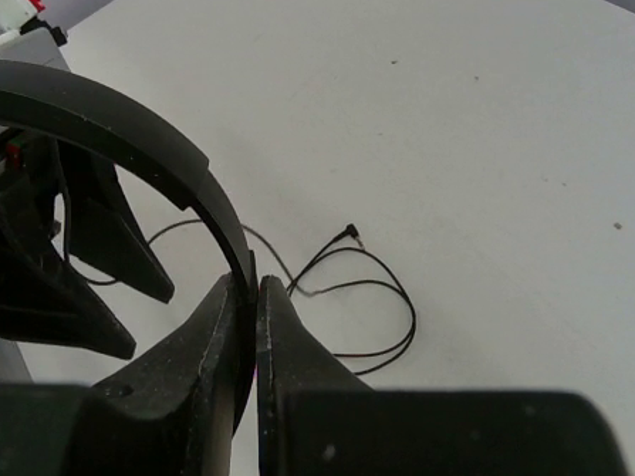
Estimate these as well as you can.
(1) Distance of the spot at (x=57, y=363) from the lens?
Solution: About 19.9 inches.
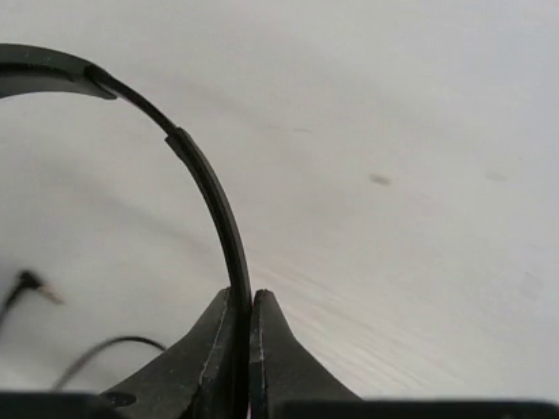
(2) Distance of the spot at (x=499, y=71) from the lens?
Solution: About 14.8 inches.
